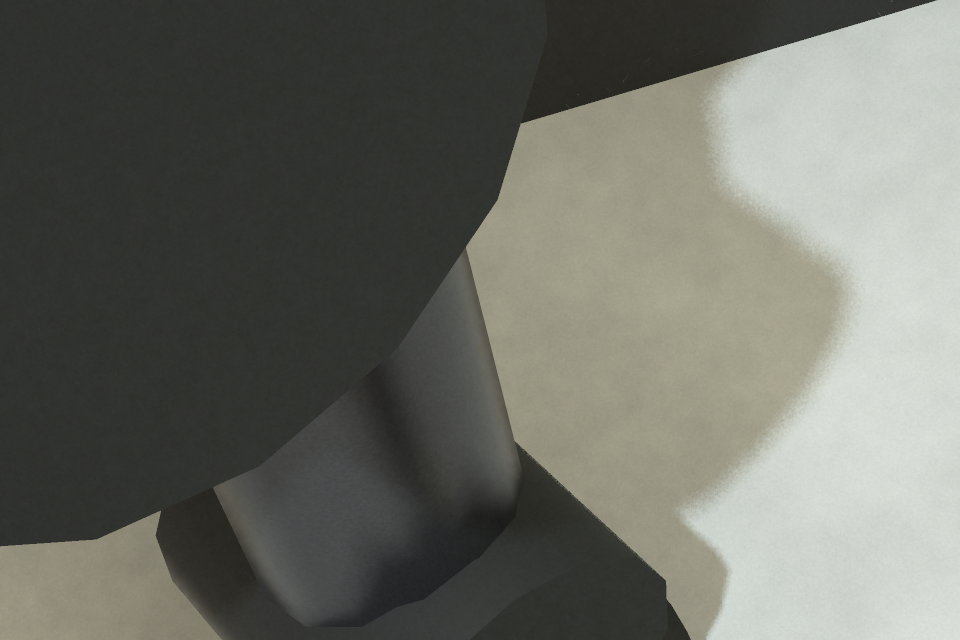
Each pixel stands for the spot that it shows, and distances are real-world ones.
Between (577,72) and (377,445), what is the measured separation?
33.4 centimetres

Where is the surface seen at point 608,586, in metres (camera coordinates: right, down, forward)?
(0.029, 0.060, 0.425)

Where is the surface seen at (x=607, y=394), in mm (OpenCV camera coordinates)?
(42, 24, 617)

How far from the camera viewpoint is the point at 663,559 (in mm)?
578

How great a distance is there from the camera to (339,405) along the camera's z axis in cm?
35.3

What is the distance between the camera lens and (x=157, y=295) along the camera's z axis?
0.175 m

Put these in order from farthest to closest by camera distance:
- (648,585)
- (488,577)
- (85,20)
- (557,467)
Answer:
1. (557,467)
2. (648,585)
3. (488,577)
4. (85,20)

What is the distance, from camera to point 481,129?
19.1cm

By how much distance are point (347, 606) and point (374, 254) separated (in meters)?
0.227

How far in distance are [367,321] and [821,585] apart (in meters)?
0.389

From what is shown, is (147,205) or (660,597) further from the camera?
(660,597)

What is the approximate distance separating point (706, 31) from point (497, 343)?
135 millimetres

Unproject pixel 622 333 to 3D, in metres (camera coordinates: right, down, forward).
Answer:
(0.048, 0.005, 0.628)

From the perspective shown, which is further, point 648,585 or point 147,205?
point 648,585

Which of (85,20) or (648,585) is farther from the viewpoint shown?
(648,585)

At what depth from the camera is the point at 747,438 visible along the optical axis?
59.3 centimetres

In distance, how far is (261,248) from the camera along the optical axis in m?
0.180

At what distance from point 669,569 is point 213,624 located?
0.167m

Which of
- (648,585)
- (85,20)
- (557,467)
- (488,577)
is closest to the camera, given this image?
(85,20)

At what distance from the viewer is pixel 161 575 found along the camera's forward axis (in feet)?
2.055

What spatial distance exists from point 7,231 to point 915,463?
451mm

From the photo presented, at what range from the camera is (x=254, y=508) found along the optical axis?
38.4cm

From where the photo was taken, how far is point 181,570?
1.510 feet
